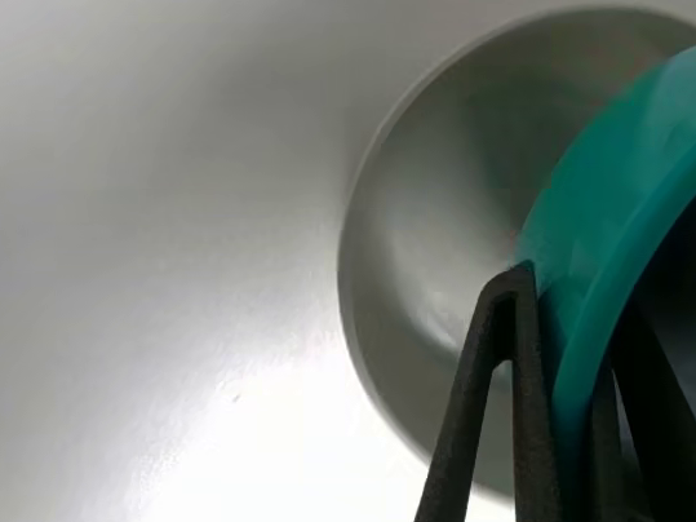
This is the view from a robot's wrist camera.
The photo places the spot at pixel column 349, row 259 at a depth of 23.6 centimeters.
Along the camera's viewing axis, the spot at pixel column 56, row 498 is 23.4 centimeters out.
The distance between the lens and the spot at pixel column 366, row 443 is 24.3 centimeters.
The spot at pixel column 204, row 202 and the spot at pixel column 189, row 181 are 0.6 centimeters apart.
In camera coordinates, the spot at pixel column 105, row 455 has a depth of 23.5 centimeters.
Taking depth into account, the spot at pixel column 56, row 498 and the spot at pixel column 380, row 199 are 11.9 centimeters apart.
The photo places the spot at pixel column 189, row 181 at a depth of 23.0 centimeters.
